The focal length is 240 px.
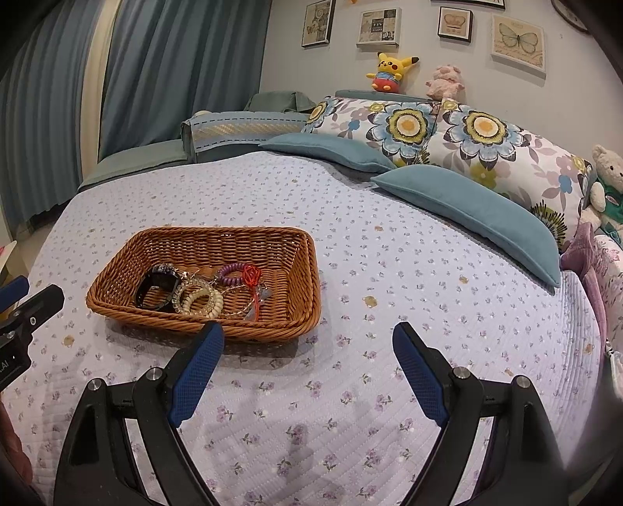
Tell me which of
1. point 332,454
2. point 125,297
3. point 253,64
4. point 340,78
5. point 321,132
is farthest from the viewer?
point 253,64

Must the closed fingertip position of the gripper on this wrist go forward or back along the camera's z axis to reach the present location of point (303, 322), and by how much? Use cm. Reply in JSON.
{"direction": "forward", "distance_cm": 8.1}

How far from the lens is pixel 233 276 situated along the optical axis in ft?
1.06

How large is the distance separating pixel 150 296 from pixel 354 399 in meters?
0.28

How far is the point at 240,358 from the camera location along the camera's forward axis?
9.31 inches

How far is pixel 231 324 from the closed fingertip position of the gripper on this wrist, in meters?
0.10

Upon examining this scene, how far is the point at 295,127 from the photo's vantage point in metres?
1.22

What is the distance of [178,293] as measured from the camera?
24.7 cm

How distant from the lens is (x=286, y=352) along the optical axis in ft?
0.82

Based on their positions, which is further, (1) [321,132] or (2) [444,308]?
(1) [321,132]

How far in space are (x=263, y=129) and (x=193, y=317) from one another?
3.866 ft

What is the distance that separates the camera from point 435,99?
80.1 cm

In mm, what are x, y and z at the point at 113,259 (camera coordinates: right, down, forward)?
(-281, 1, 255)

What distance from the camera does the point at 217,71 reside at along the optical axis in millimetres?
1604

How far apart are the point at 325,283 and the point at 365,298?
63mm

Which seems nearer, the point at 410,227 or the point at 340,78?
the point at 410,227

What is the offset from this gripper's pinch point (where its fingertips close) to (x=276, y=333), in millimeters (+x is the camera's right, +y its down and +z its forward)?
(-30, 28, 69)

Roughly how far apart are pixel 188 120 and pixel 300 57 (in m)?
1.14

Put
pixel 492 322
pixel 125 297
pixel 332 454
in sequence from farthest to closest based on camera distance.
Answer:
1. pixel 492 322
2. pixel 125 297
3. pixel 332 454

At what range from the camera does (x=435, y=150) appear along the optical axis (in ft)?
2.38

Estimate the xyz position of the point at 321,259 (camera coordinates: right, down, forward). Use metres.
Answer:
(0.018, 0.001, 0.401)

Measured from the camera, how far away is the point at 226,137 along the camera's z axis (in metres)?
1.00

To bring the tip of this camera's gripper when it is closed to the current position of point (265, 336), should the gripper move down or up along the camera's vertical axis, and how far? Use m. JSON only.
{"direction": "down", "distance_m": 0.031}

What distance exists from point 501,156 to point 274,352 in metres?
0.84

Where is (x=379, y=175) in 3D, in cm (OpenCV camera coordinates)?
(22.7, -27.2, 72.3)

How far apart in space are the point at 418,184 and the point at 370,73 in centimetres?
101.7

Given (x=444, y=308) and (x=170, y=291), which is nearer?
(x=170, y=291)
